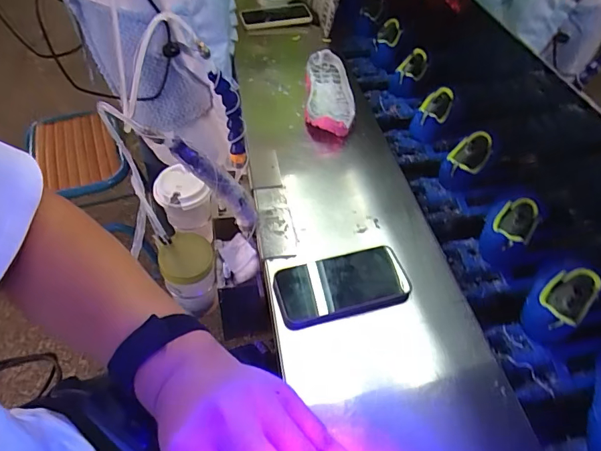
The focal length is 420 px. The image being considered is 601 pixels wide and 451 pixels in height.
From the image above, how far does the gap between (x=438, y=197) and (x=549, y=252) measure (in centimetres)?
18.7

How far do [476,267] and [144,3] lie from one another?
2.277 ft

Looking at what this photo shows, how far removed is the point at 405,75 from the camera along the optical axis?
914mm

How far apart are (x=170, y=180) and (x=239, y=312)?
24.7 cm

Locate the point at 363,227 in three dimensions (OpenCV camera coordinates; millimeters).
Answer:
(92, 2, 615)

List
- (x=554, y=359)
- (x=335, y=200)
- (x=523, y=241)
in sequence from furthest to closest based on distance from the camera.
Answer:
(x=335, y=200)
(x=523, y=241)
(x=554, y=359)

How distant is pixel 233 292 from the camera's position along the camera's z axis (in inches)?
24.13

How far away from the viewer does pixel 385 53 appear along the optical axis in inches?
40.69

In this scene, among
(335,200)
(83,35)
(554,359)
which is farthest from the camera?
(83,35)

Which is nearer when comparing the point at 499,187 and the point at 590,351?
the point at 590,351

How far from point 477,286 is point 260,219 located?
326 mm

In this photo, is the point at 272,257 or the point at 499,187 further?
the point at 499,187

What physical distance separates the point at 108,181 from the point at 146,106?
0.936 ft

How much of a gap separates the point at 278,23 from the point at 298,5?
0.483 ft

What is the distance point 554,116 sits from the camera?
1034 mm

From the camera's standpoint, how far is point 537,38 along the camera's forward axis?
0.907 metres

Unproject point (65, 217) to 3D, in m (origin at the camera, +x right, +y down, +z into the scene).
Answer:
(-0.198, -0.007, 0.357)

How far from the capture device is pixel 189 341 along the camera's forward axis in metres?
0.296

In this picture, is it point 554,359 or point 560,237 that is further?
point 560,237

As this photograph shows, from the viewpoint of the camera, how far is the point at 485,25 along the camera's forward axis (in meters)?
0.901

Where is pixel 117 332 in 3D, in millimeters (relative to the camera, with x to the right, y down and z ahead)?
(-130, 76, 300)

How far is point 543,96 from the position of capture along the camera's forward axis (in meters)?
1.005

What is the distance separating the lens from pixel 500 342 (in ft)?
1.784
